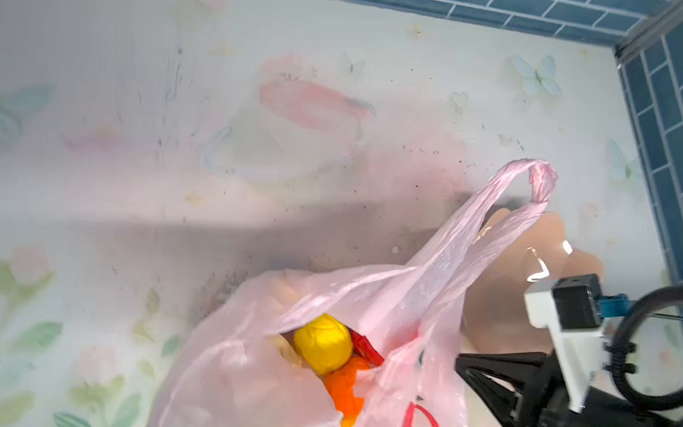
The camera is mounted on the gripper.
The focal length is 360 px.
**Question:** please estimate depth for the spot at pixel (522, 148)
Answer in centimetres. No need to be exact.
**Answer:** Estimated at 65 centimetres.

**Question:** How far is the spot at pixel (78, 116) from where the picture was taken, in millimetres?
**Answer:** Approximately 473 millimetres.

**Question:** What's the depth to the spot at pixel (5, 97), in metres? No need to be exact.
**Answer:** Somewhere near 0.46 metres.

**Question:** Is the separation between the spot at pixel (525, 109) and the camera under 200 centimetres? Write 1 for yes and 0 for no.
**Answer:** 1

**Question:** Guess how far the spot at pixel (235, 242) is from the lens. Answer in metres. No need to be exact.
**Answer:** Looks like 0.47 metres.

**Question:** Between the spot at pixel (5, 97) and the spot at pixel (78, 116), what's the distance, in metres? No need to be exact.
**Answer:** approx 0.08 metres

